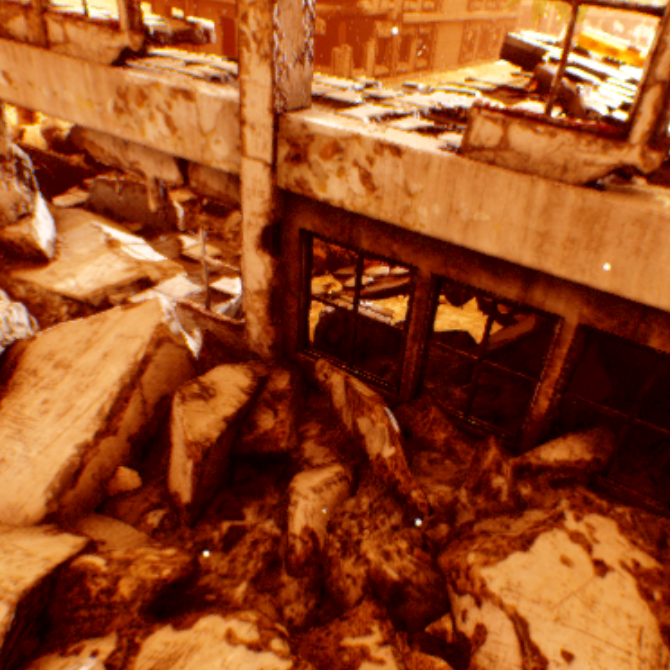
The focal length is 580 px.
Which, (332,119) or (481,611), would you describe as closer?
(481,611)

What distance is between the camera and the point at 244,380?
248 inches

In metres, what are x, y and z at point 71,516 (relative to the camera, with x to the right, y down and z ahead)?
(-2.55, 1.78, 5.68)

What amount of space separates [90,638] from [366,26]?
41110 mm

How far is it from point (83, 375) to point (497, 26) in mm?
47245

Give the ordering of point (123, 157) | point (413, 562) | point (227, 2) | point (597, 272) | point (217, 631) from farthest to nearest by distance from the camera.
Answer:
point (227, 2), point (123, 157), point (413, 562), point (597, 272), point (217, 631)

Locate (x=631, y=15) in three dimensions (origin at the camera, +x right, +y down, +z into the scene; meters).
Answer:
(30.84, -32.84, 60.32)

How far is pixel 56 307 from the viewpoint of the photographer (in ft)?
27.7

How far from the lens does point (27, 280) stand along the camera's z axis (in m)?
8.70

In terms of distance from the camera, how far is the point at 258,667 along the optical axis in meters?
3.39

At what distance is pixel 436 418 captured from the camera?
570cm

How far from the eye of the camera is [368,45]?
102ft

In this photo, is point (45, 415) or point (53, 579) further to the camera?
point (45, 415)

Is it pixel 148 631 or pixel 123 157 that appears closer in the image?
pixel 148 631

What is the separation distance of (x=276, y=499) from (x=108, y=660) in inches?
88.5

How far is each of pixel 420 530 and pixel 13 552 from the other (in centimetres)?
341

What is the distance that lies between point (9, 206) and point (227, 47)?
104 feet

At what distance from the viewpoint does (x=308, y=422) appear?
251 inches

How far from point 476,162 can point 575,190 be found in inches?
31.8

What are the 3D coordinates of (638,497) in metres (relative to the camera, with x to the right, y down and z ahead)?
(2.85, 1.53, 5.12)

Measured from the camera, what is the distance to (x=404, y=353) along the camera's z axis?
598 centimetres

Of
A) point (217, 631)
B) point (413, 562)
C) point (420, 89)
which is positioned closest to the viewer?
point (217, 631)

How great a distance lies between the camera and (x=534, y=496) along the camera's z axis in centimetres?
483
